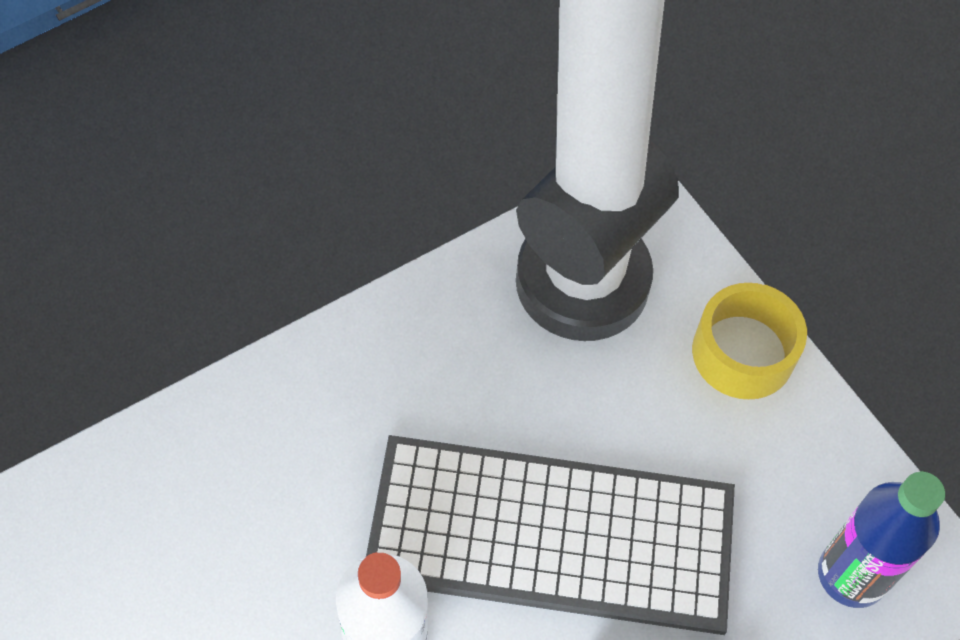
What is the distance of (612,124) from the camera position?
1014 mm

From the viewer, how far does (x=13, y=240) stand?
80.46 inches

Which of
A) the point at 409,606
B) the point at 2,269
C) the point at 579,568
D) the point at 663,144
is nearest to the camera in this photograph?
the point at 409,606

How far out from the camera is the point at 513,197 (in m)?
2.111

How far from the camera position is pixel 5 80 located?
2186 mm

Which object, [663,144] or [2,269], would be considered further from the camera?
[663,144]

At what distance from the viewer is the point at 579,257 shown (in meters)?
1.132

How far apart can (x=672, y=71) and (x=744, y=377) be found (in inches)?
45.32

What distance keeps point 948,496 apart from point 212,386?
1136 millimetres

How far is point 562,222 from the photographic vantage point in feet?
3.643

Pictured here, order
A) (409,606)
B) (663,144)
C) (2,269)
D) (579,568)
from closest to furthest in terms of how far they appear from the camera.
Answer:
(409,606), (579,568), (2,269), (663,144)

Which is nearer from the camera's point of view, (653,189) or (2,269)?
(653,189)

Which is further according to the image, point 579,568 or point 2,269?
point 2,269

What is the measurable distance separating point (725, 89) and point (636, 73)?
130.1 centimetres

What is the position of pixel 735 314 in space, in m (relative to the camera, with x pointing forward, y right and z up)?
(1.259, 0.236, 0.005)

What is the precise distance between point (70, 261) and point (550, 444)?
3.569ft

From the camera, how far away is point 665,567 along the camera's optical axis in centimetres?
113.1

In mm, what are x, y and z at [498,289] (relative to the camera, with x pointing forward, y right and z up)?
(1270, 17, 28)

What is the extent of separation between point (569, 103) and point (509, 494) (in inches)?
13.45

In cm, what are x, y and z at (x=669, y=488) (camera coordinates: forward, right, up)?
(116.2, 16.1, -14.3)

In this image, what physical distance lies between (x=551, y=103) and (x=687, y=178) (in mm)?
253

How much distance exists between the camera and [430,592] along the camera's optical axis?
3.702 ft

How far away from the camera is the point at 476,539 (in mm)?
1137
